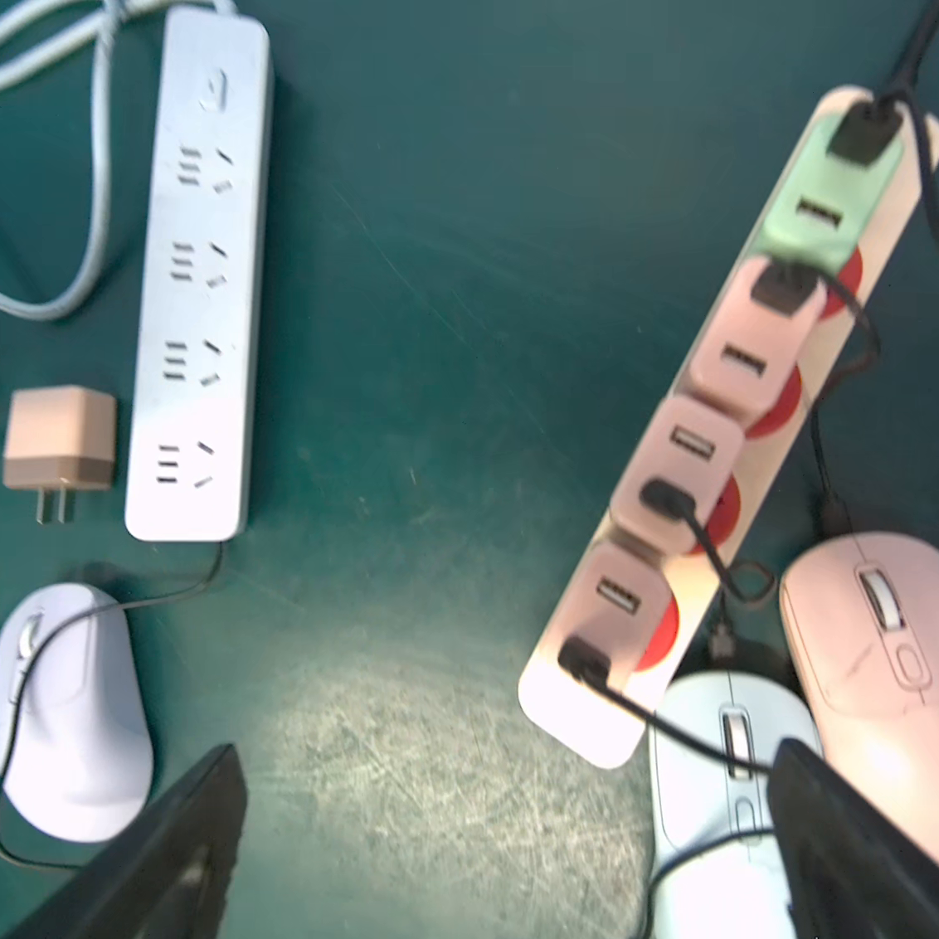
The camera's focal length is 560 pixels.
The sideways correction needed to align the end effector with the pale blue mouse at (704, 907) is 66 millimeters right.
The gap between the jaw tips and the cream power strip at (578, 733) is about 121 millimeters.
Depth-wise, along the approach, the pale blue mouse at (704, 907) lies in front of the fingers by 46 millimeters.
